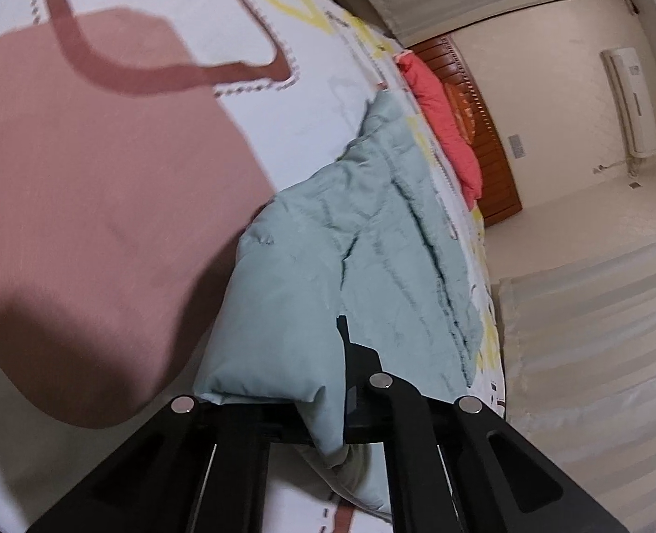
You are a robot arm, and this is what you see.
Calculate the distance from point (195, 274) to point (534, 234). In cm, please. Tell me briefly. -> approx 191.0 centimeters
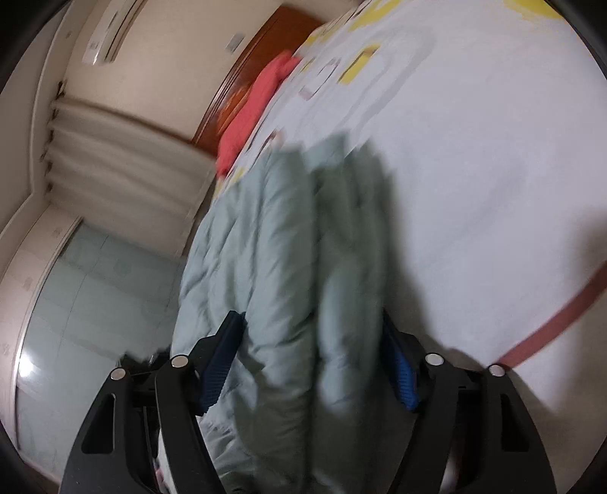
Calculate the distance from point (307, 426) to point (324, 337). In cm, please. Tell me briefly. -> approx 3.8 centimeters
